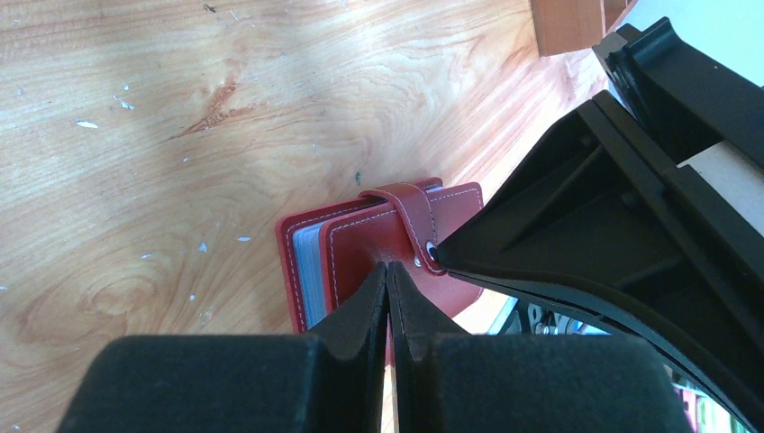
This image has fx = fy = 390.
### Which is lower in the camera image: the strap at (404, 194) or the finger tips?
the finger tips

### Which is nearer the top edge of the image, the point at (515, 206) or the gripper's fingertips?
the point at (515, 206)

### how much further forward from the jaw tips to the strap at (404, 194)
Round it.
around 3 cm

